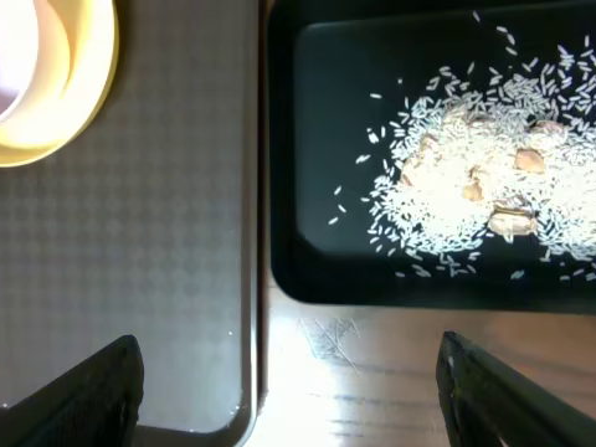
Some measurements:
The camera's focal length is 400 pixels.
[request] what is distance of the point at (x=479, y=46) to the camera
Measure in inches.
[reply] 9.8 inches
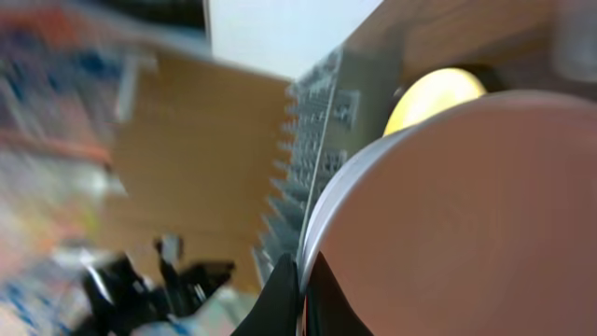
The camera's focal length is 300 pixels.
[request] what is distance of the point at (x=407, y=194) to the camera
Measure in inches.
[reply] 4.6 inches
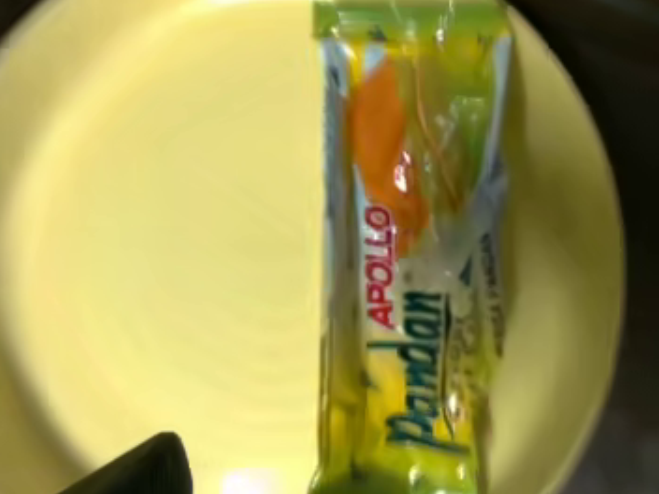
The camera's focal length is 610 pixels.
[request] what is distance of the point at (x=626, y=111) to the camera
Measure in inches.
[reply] 6.5 inches
